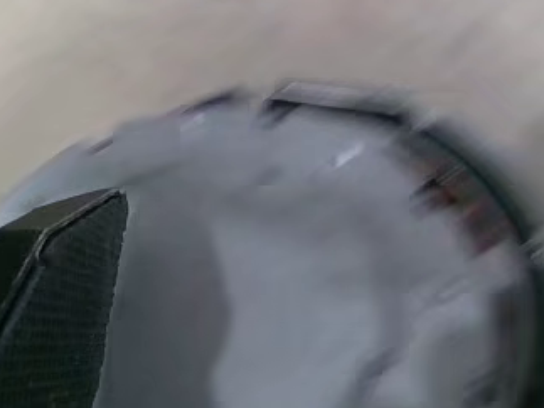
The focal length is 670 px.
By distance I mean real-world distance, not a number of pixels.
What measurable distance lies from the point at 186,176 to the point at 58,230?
0.031 meters

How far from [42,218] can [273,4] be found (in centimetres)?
13.3

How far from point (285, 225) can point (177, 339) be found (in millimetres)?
23

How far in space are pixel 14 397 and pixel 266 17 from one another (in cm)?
15.1

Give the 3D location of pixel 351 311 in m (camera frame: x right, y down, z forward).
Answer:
(0.012, 0.016, 0.101)

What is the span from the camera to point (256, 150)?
0.110 metres

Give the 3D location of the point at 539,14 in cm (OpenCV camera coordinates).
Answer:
(7.5, -5.3, 18.1)

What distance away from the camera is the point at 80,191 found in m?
0.112

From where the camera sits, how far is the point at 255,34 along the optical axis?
0.636 feet

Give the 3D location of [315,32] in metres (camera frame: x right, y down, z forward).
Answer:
(0.013, -0.050, 0.191)

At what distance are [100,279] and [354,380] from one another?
0.038 metres

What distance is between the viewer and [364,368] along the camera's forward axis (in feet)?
0.315

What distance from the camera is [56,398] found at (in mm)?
75

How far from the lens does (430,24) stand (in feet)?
0.611

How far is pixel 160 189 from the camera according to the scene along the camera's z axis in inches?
4.27

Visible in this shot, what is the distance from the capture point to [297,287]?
10.0cm

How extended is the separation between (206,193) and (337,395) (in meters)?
0.037

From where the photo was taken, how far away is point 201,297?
99mm
